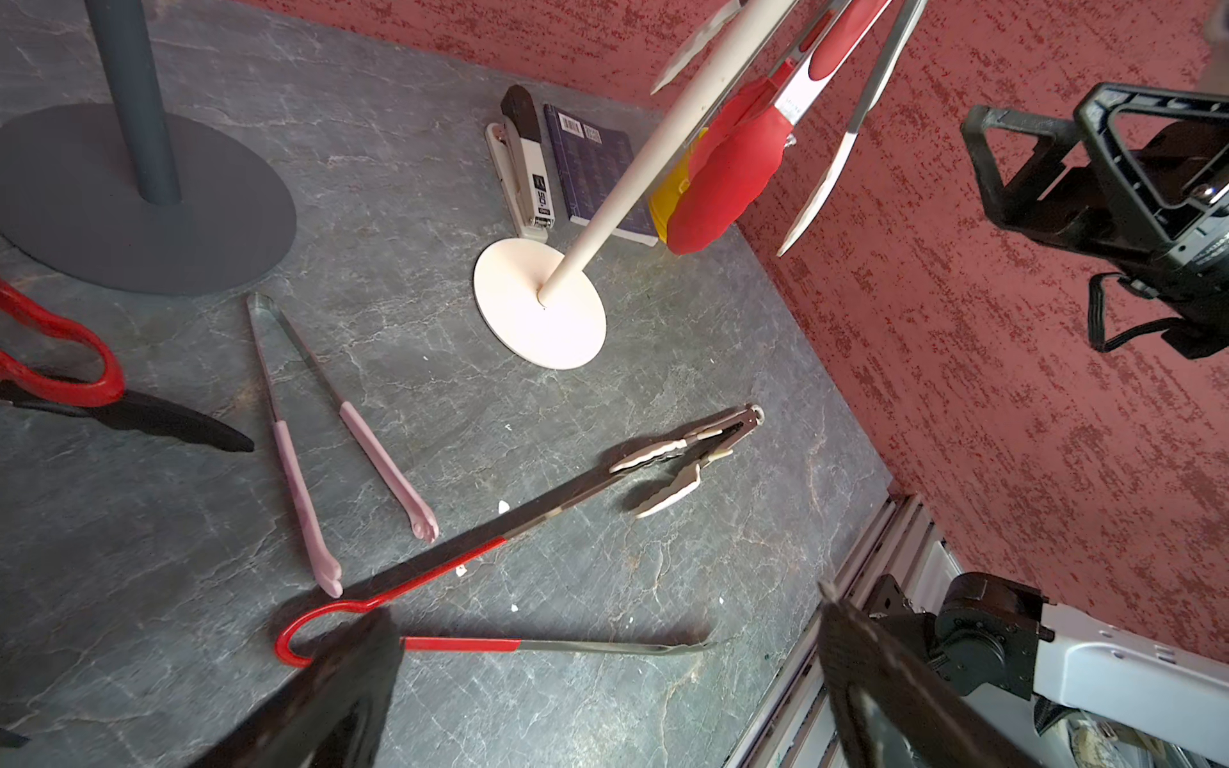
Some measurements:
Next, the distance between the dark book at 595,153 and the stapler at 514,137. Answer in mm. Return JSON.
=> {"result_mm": 170}
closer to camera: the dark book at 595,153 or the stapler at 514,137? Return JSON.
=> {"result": "stapler"}
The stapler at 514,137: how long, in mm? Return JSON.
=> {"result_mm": 145}
